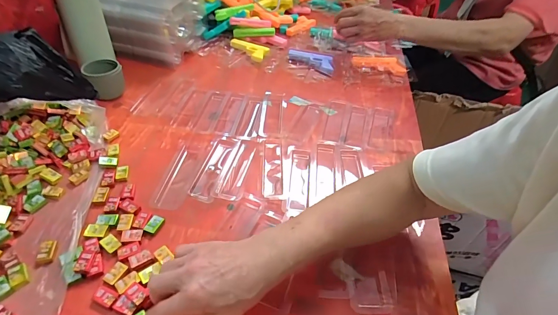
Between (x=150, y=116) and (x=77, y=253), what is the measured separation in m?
0.283

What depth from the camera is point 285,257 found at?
32.0 cm

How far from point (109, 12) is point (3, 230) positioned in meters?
0.486

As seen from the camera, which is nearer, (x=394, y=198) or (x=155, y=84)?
(x=394, y=198)

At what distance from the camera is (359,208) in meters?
0.359

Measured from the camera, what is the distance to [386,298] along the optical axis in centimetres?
37.6

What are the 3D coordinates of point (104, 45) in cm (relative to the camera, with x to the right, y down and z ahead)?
(-35.7, -22.8, 65.3)

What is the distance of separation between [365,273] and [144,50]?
646mm

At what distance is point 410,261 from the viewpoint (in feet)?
1.351

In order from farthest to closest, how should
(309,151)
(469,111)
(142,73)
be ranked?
(469,111), (142,73), (309,151)

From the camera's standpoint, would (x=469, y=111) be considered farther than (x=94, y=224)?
Yes

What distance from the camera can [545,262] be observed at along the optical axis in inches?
9.85

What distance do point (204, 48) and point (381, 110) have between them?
44.5 cm

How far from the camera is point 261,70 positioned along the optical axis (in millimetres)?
721

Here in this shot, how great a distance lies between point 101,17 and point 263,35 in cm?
36.9

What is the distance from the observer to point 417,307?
1.212 ft

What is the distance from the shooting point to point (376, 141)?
574 mm

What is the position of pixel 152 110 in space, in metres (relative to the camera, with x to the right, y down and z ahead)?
(-0.239, -0.090, 0.605)

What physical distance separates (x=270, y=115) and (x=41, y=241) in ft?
1.322

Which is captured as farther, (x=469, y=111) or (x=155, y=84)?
(x=469, y=111)

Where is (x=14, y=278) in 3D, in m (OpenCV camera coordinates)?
(-0.302, 0.137, 0.364)

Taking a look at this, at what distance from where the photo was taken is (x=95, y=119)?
0.541 meters

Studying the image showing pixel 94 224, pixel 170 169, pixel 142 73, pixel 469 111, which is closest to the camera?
pixel 94 224
